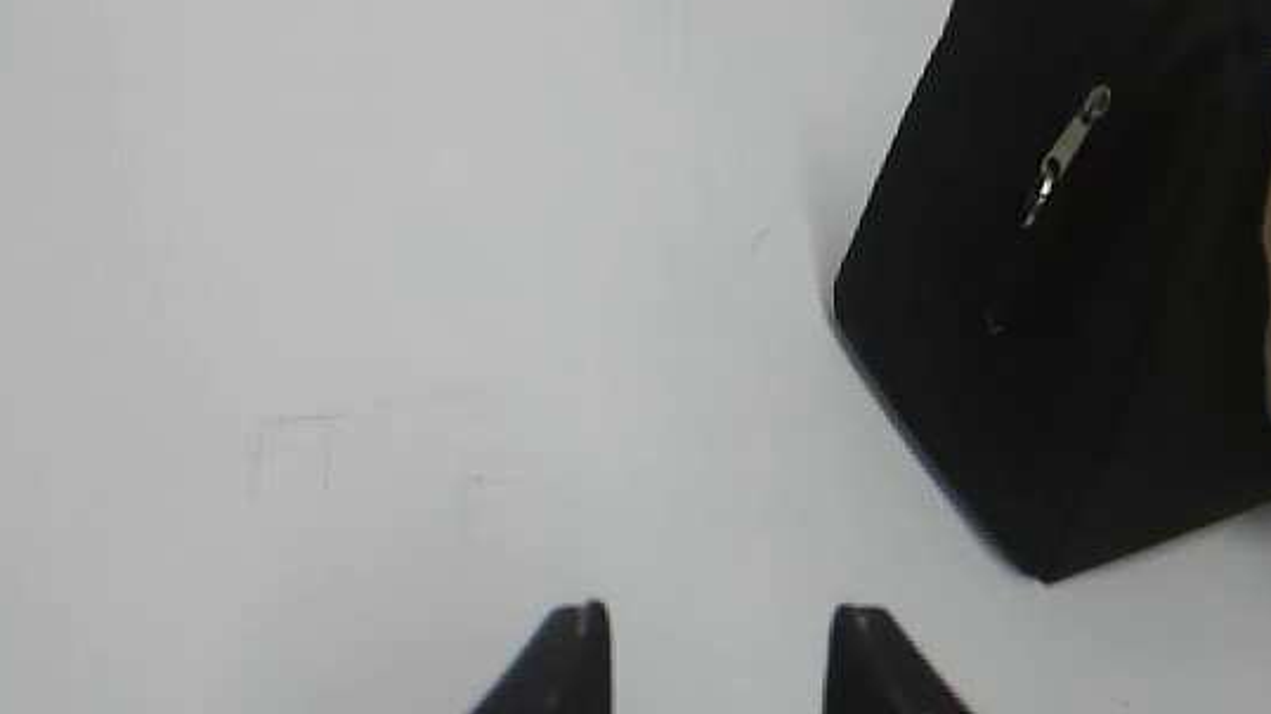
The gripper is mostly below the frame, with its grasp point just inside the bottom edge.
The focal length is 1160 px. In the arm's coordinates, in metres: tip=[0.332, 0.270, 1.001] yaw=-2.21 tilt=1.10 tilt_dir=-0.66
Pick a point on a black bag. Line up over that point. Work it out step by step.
Black bag: at (1118, 299)
Going straight down, the gripper lands: below the image
Error right in the image ~ 0.128 m
Error up in the image ~ 0.198 m
Image right, in the arm's axes = (cos(yaw), sin(yaw)) = (cos(-2.21), sin(-2.21)) = (-0.597, -0.803)
Image up, in the arm's axes = (-sin(yaw), cos(yaw)) = (0.803, -0.597)
Move = error right * image right + error up * image up = 0.128 * (-0.597, -0.803) + 0.198 * (0.803, -0.597) = (0.083, -0.221) m
New position = tip + move = (0.332, 0.270) + (0.083, -0.221) = (0.415, 0.049) m
Distance to move = sqrt(0.083**2 + (-0.221)**2) = 0.236 m
Lined up before the move (within 0.02 m)? 0.236 >= 0.02, so no
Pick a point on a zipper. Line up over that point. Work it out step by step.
Zipper: at (1064, 154)
Going straight down, the gripper lands: below the image
Error right in the image ~ 0.109 m
Error up in the image ~ 0.228 m
Image right, in the arm's axes = (cos(yaw), sin(yaw)) = (cos(-2.21), sin(-2.21)) = (-0.597, -0.803)
Image up, in the arm's axes = (-sin(yaw), cos(yaw)) = (0.803, -0.597)
Move = error right * image right + error up * image up = 0.109 * (-0.597, -0.803) + 0.228 * (0.803, -0.597) = (0.118, -0.224) m
New position = tip + move = (0.332, 0.270) + (0.118, -0.224) = (0.450, 0.046) m
Distance to move = sqrt(0.118**2 + (-0.224)**2) = 0.253 m
Lined up before the move (within 0.02 m)? 0.253 >= 0.02, so no
